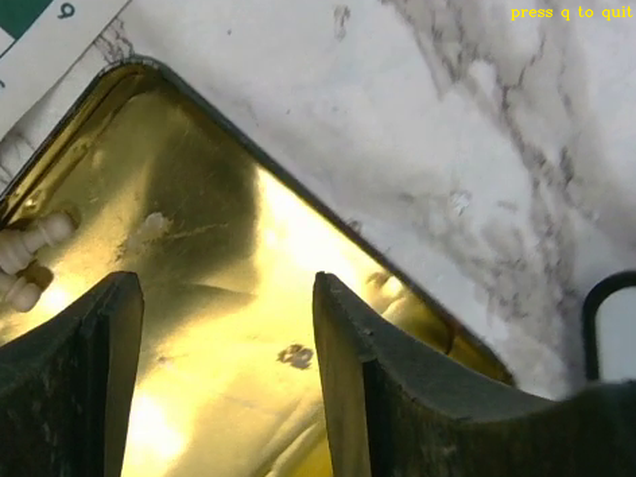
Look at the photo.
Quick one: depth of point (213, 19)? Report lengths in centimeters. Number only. 20.7
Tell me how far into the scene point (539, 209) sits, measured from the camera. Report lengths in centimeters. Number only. 25.2
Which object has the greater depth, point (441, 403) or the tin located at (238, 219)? tin located at (238, 219)
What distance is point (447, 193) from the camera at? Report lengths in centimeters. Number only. 24.1
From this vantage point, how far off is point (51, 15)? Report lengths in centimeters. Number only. 19.3
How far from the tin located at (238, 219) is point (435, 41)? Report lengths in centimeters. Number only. 10.3
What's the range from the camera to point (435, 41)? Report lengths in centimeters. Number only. 22.8
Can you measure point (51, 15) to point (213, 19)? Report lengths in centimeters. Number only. 5.8
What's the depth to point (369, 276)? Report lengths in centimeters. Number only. 23.7
